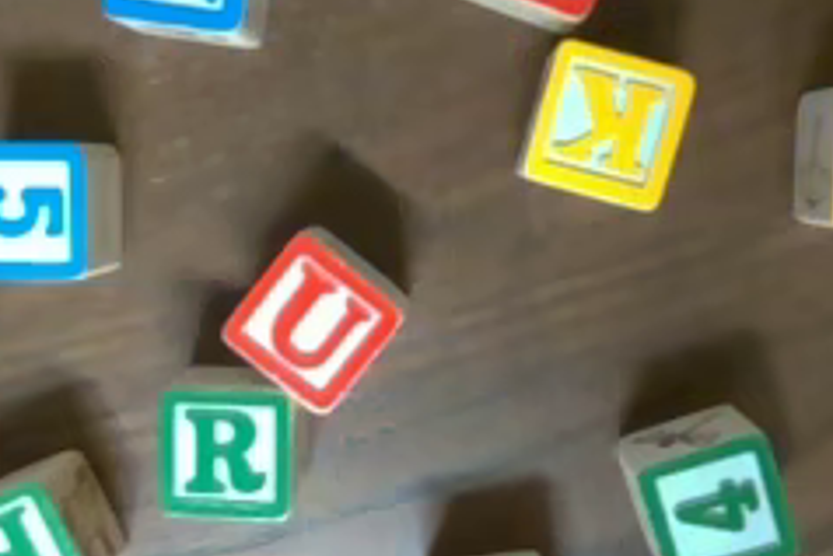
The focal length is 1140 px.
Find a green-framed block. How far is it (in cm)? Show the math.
Position in the image: (701, 477)
Edges: (641, 519), (778, 476)
Size in pixels = sqrt((778 - 641)^2 + (519 - 476)^2) = 144 px
Actual size: about 3.1 cm
Depth = focal length * actual size / size in pixels = 1140 * 3.1 / 144 = 24.5 cm
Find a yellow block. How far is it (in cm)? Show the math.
Position in the image: (617, 99)
Edges: (536, 105), (678, 145)
Size in pixels = sqrt((678 - 536)^2 + (145 - 105)^2) = 148 px
Actual size: about 3.1 cm
Depth = focal length * actual size / size in pixels = 1140 * 3.1 / 148 = 23.9 cm
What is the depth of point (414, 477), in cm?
28.6
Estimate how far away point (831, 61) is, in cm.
26.6
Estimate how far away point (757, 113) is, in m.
0.27
